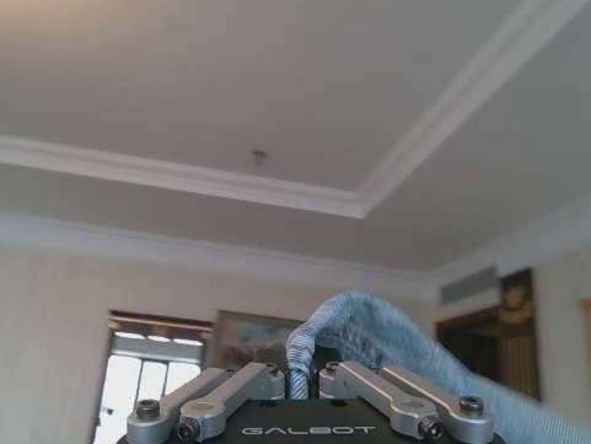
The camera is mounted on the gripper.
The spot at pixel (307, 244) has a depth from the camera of 356.8 cm.
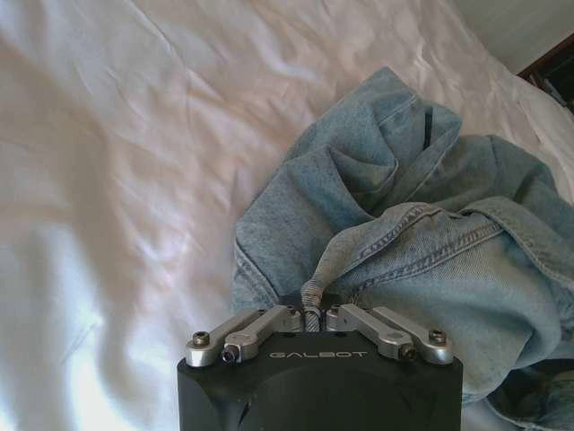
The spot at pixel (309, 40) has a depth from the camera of 48.5 cm.
